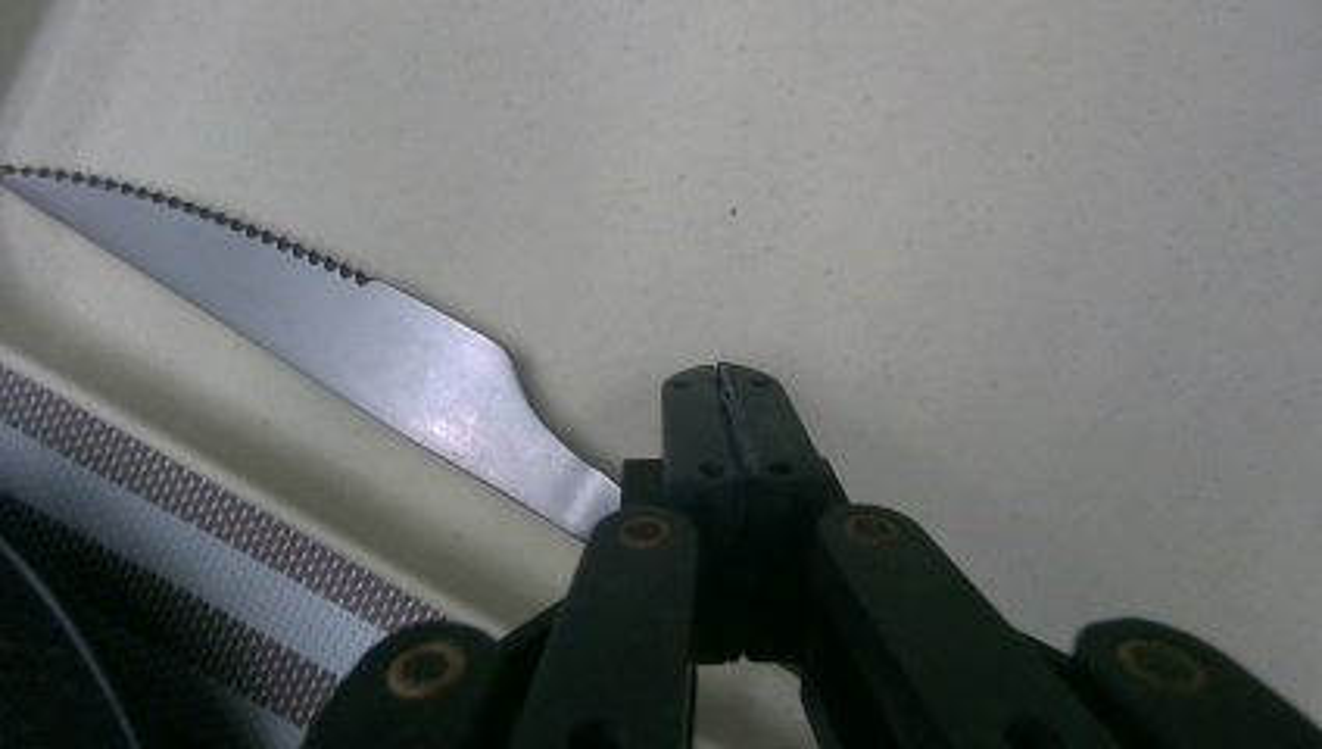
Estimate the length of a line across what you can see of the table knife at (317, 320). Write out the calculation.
True span ~ 1.9 cm
Edge pixels: (293, 363), (348, 268)
Span in the image = sqrt((348 - 293)**2 + (363 - 268)**2) = 110 px
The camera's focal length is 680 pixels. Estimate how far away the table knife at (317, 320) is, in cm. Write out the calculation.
Distance from the camera = focal length * true span / span in the image = 680 * 1.9 / 110 = 11.7 cm
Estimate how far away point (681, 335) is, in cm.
11.5
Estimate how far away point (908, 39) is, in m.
0.11
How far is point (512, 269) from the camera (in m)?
0.12
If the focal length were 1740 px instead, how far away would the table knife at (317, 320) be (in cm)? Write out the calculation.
Distance from the camera = focal length * true span / span in the image = 1740 * 1.9 / 110 = 30.1 cm
